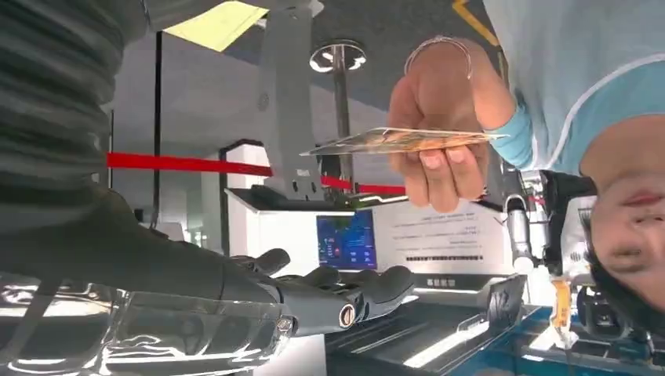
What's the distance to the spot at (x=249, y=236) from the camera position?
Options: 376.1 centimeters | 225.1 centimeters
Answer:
376.1 centimeters
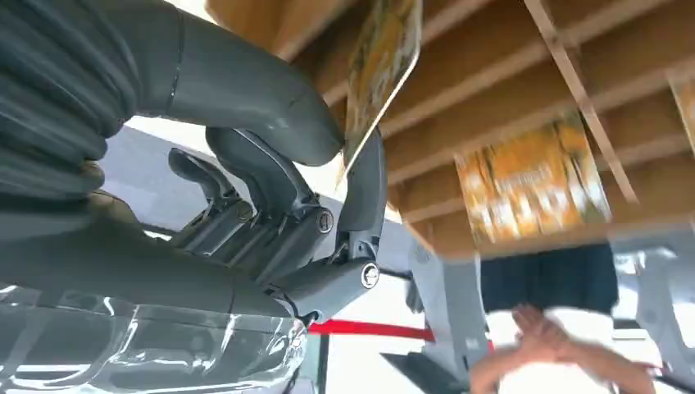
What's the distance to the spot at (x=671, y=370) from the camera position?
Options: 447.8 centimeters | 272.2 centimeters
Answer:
272.2 centimeters
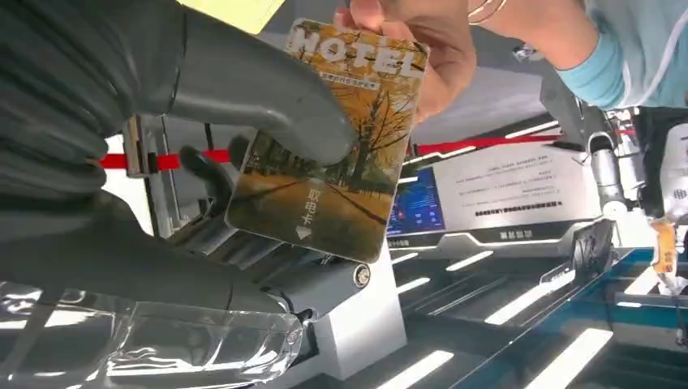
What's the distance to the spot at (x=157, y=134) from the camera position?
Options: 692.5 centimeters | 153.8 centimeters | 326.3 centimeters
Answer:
326.3 centimeters
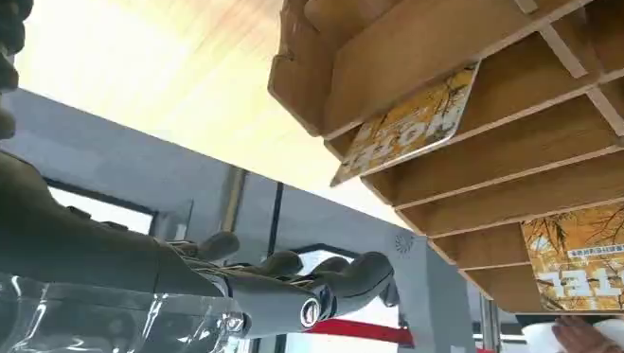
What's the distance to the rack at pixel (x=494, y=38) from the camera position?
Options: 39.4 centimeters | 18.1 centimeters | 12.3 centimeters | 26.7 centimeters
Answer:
12.3 centimeters
